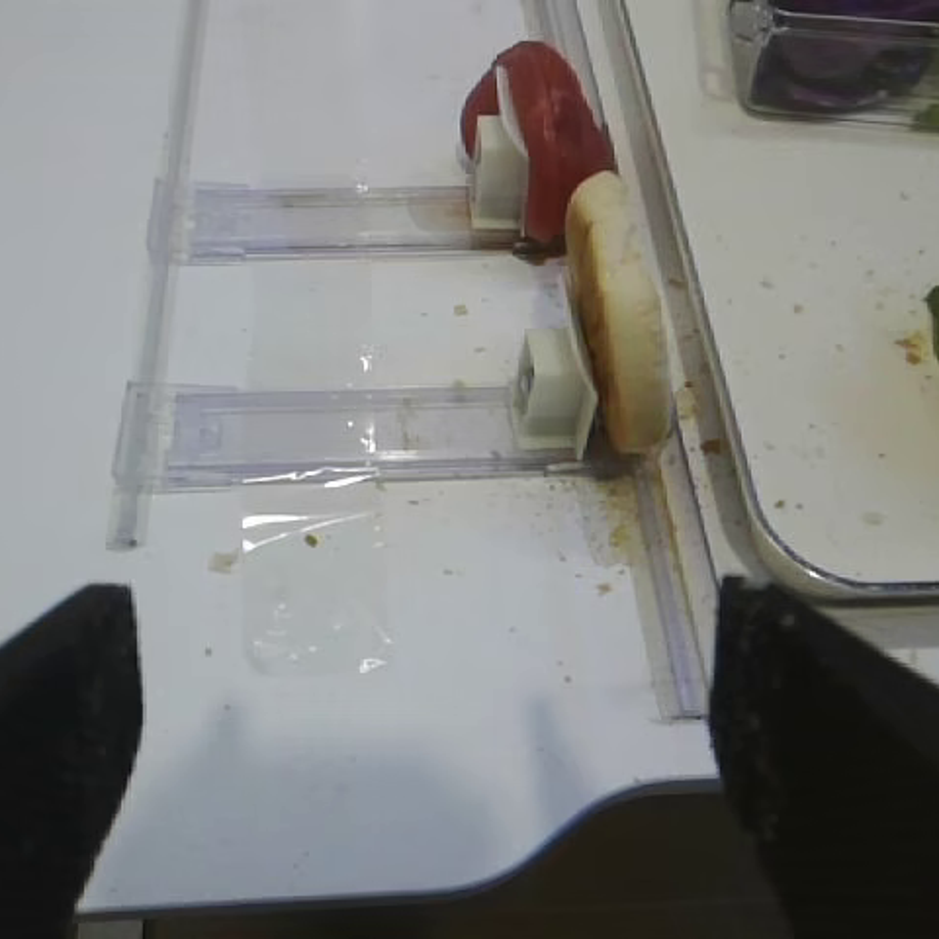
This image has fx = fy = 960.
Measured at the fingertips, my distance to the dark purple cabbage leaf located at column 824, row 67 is 15.1 in.
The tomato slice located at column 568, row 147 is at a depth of 13.2 in.
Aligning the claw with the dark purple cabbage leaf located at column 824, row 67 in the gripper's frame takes 6.9 in right and 2.4 in up.
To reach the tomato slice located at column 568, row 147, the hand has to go right.
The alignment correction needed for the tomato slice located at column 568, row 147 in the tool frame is 2.1 in right and 1.5 in up.
